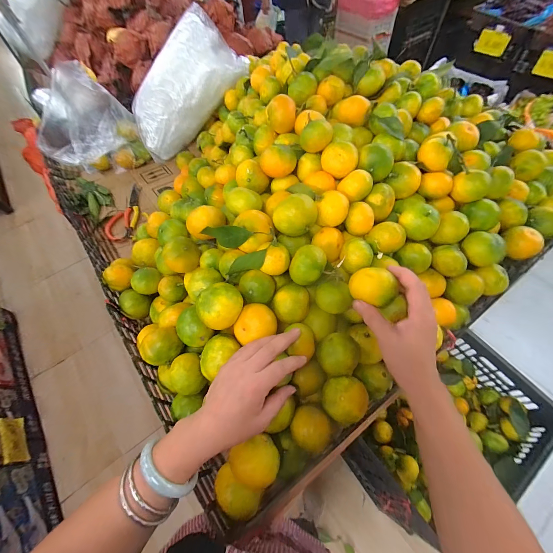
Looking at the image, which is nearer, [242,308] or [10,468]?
[242,308]

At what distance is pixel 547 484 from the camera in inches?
47.26

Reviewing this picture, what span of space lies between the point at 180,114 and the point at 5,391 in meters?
1.50

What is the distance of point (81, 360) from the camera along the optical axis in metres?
1.40

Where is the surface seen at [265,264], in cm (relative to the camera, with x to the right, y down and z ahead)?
(-1.5, -1.6, 35.6)

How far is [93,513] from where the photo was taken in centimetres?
25.9

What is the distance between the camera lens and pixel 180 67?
67.7cm

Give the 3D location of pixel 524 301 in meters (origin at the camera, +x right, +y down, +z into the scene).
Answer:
(1.697, 0.168, 1.791)

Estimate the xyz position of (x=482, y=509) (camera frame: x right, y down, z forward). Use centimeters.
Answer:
(17.8, 20.2, 22.7)

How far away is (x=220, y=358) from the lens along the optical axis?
0.34 meters

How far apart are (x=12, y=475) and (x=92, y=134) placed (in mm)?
1337

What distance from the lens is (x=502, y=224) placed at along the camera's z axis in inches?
19.28

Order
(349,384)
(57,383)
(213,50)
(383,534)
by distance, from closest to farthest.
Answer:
1. (349,384)
2. (213,50)
3. (383,534)
4. (57,383)

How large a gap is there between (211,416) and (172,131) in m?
0.76

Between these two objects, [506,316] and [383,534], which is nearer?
[383,534]

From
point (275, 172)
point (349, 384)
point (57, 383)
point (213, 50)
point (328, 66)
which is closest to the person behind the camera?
point (349, 384)

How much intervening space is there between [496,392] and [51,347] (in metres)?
2.00

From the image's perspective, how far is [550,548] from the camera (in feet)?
3.86

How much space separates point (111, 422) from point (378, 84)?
1744mm

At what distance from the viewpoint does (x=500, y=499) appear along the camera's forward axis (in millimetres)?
230

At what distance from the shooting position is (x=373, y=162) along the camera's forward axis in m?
0.41

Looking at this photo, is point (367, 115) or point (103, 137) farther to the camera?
point (103, 137)

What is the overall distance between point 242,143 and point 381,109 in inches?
10.03
